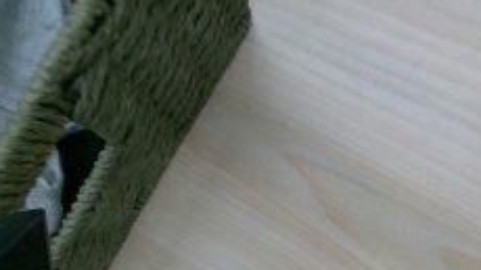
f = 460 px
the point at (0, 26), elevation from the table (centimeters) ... 5.2
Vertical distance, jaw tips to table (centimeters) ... 11.0
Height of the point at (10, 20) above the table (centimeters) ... 4.9
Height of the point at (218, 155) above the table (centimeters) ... 0.0
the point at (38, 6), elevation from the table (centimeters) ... 4.4
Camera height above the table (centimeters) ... 22.3
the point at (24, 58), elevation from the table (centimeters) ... 4.5
